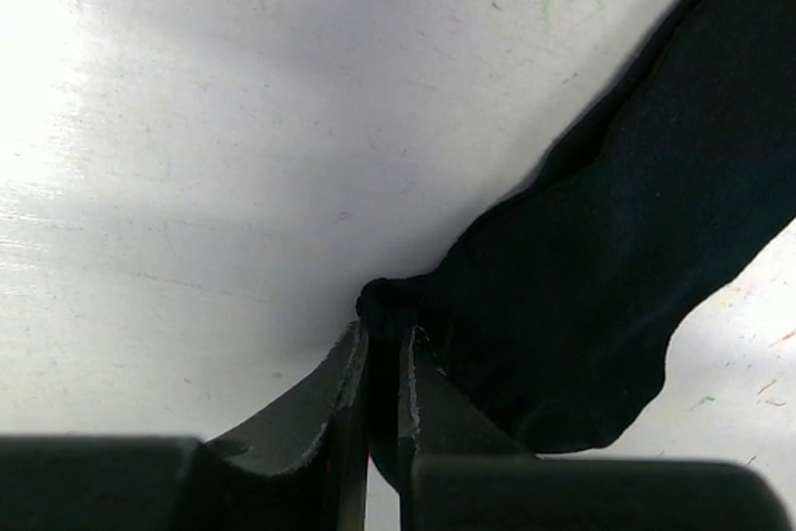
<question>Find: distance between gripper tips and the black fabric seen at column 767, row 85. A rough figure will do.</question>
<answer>I estimate 12 cm.</answer>
